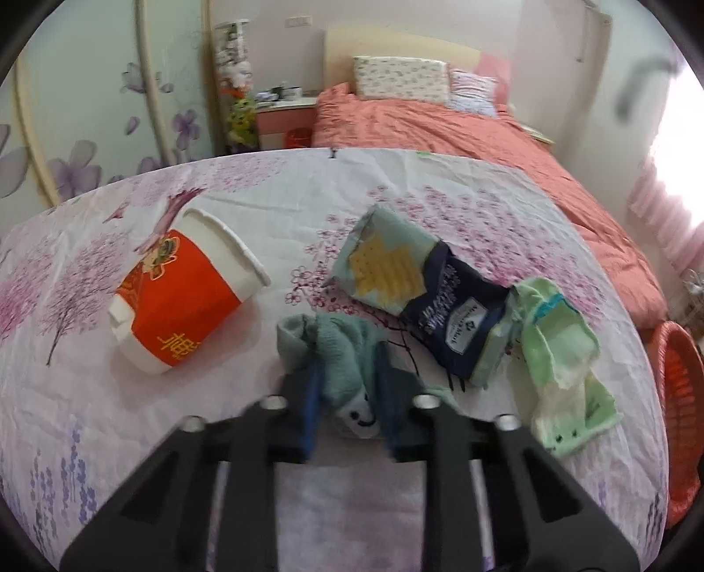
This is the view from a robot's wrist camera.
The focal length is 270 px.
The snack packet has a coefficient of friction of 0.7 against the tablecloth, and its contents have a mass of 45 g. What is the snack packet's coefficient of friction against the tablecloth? Its coefficient of friction against the tablecloth is 0.7.
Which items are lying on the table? A cup, a snack packet and two small socks or cloths.
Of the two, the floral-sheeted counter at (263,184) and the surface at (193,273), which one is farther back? floral-sheeted counter at (263,184)
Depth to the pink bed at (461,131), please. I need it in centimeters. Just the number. 113.9
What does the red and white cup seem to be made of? It seems to be made of paper.
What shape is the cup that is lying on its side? It is a tapered cylinder, wider at the rim than at the base.
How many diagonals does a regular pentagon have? A regular pentagon has five diagonals.
